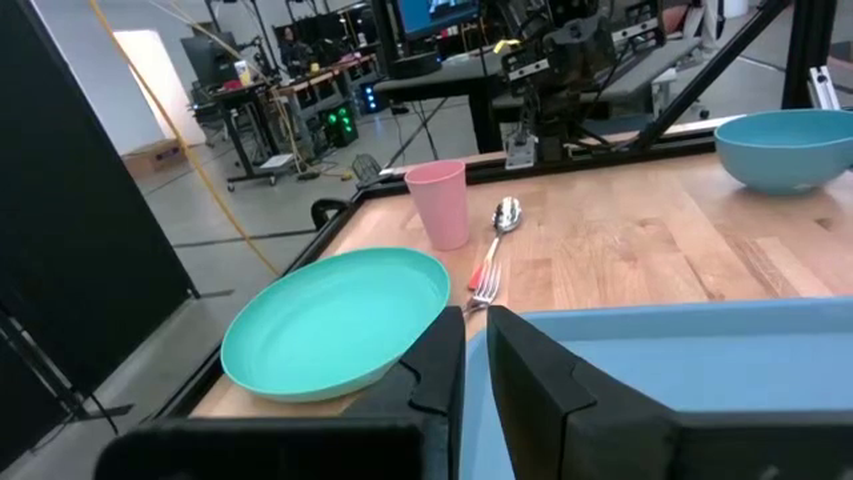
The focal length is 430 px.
Shift needed to aim at the tray near (697,352), excluding any forward motion? I need it in cm. Leave out the unit. Count left and down as positive. (-20.6, 14.5)
Project the fingertip-to-tray near (697,352) vector onto the approach axis: how long is it? I need it in cm. Leave out the unit. 20.0
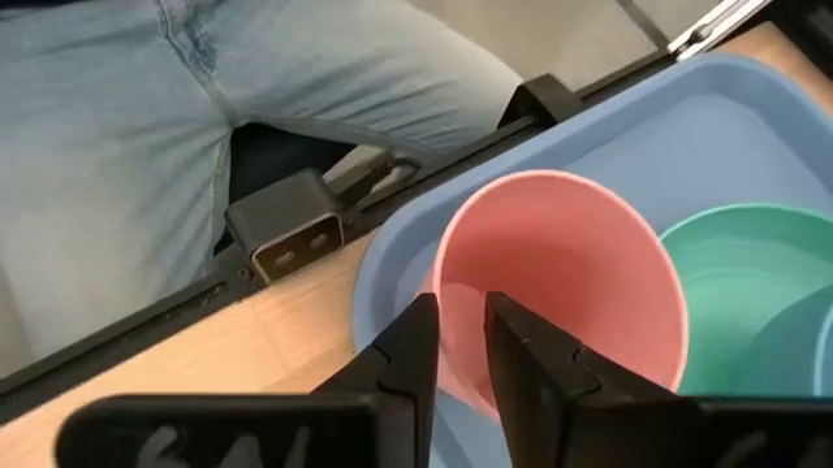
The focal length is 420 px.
Shift needed to aim at the pink plastic cup near (548,242), excluding any forward motion? I need it in cm. Leave out the unit. Use signs: + is left and down. (-3.4, -0.4)
Project the fingertip-to-tray near (710,138) vector onto the approach axis: how long is it? I need it in cm. Leave out the unit. 20.5
